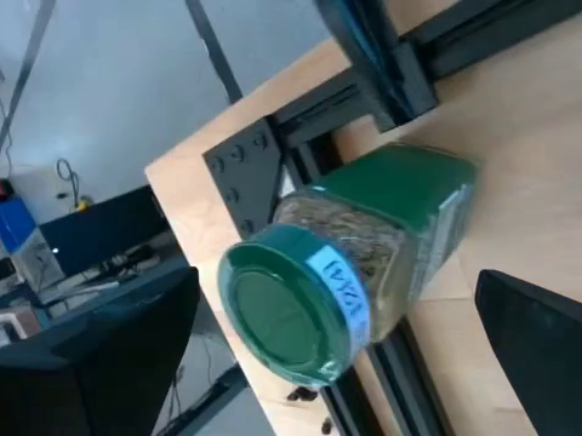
The black frame rail at (391, 73) has a depth from the camera of 0.142 m.
Measured left/right from the fingertips, the black frame rail at (391, 73) sits 0.024 m right.
Looking through the wrist camera, the vertical separation between the gripper's forward line and the black frame rail at (391, 73) is 0.058 m up.
